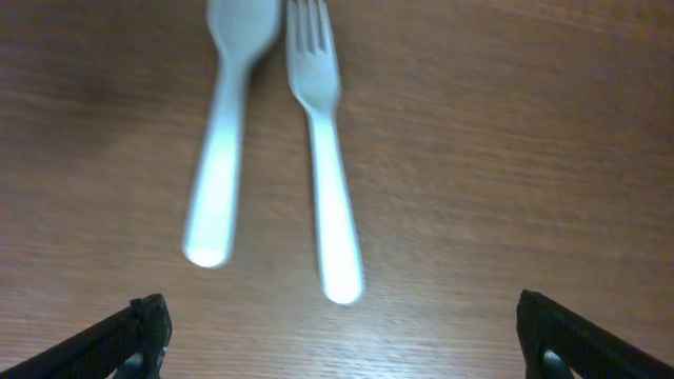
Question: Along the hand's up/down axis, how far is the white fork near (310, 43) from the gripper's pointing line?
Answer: 66 mm up

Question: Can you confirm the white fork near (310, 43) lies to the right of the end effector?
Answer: no

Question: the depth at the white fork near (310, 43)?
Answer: ~184 mm

